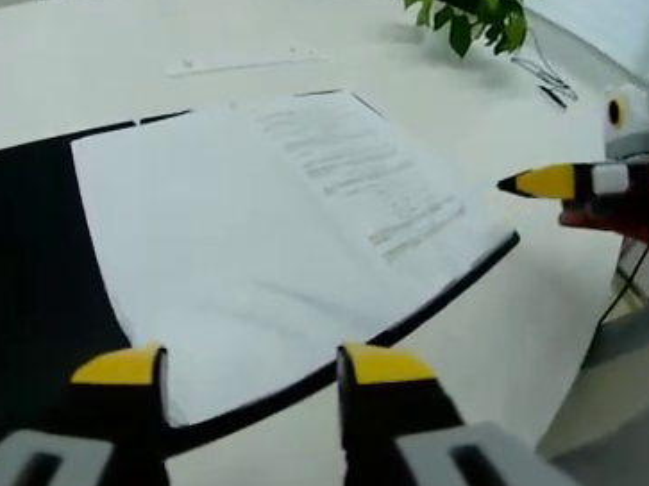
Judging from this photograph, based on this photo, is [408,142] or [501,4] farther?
[501,4]

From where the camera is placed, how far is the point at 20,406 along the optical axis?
15.3cm

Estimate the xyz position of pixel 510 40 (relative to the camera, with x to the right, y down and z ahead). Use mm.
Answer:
(524, -497, 811)

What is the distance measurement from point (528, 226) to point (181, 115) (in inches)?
16.82

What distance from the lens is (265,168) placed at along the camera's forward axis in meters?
0.341

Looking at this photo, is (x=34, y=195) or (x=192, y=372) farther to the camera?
(x=34, y=195)

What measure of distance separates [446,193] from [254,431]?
0.972 feet

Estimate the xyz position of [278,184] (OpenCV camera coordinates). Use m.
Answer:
(-0.041, -0.051, 0.330)

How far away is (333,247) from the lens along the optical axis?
29.8 centimetres

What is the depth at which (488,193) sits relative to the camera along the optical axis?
0.431 m

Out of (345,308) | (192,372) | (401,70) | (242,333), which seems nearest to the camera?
(192,372)

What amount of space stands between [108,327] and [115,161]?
0.170 metres

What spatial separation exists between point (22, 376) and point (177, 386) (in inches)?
3.90

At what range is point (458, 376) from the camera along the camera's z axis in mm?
256

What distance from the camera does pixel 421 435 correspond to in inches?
2.70

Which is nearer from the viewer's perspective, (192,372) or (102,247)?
(192,372)

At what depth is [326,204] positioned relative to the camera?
0.328m

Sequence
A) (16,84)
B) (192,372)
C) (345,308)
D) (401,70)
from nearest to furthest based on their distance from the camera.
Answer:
(192,372)
(345,308)
(16,84)
(401,70)

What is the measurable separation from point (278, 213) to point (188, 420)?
0.179 metres

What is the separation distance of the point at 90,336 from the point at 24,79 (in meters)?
0.410

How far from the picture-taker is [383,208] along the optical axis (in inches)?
13.53

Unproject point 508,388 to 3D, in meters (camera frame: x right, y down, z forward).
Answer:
(0.148, 0.118, 0.257)

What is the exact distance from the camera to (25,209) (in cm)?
23.9
